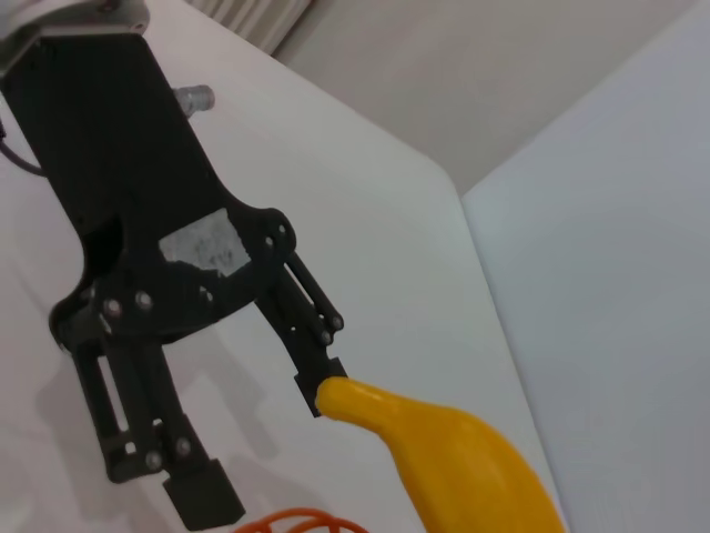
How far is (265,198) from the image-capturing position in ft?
1.362

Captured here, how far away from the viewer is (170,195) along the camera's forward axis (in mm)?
196

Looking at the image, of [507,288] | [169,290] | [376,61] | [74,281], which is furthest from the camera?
[376,61]

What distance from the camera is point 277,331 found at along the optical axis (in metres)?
0.235

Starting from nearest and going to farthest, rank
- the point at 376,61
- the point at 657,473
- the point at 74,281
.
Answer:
the point at 74,281, the point at 657,473, the point at 376,61

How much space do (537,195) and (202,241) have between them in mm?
450

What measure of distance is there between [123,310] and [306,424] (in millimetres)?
172

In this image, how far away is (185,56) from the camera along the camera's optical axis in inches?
17.76

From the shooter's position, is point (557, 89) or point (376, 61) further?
point (376, 61)

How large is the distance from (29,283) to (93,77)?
0.398 ft

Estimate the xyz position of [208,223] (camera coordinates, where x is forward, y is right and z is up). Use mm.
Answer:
(203, -46, 13)

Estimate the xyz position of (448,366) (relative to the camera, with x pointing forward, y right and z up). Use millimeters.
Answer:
(443, 57, -65)

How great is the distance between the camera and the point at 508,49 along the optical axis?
88.7cm

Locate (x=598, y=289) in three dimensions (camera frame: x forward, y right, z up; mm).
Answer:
(511, 179, -16)

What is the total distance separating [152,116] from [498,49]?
78.5 centimetres

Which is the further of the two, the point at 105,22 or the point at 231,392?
the point at 231,392

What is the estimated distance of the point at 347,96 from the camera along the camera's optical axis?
1.235m

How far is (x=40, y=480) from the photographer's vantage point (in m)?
0.236

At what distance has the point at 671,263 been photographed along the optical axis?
1.553ft

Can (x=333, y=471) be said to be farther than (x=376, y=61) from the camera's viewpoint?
No

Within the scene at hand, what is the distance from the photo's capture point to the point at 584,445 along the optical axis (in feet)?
1.540

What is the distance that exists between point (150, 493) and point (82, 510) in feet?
0.088

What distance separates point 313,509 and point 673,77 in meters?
0.437
